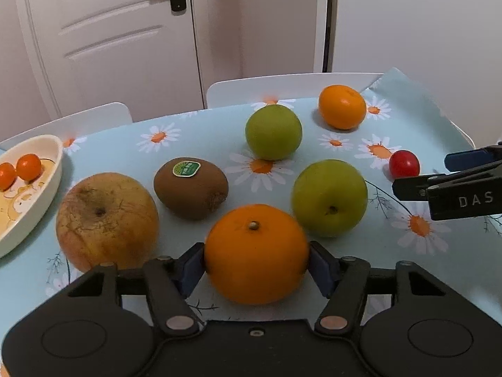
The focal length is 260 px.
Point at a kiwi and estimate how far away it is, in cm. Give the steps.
Pixel: (191, 188)
Opposite edges: (170, 210), (211, 162)
Size in pixels = √((211 − 170)² + (210 − 162)²) = 63 px
True size ≈ 4.8 cm
Distance from the camera = focal length × true size ÷ size in pixels = 260 × 4.8 ÷ 63 = 19.8 cm
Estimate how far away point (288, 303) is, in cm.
15.1
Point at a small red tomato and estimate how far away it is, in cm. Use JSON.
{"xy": [404, 163], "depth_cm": 21.4}
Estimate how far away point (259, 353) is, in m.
0.051
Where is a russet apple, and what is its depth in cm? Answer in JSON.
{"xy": [107, 221], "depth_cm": 13.1}
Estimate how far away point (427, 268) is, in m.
0.160
